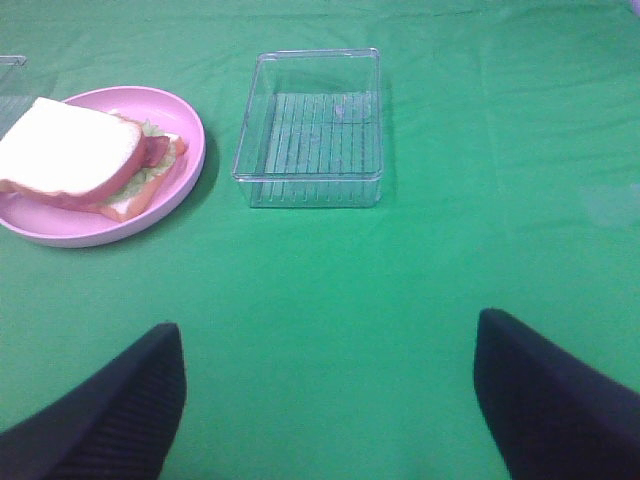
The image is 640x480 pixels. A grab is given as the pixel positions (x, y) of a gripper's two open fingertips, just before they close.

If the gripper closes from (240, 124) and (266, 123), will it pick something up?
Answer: Yes

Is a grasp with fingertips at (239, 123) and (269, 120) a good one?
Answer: Yes

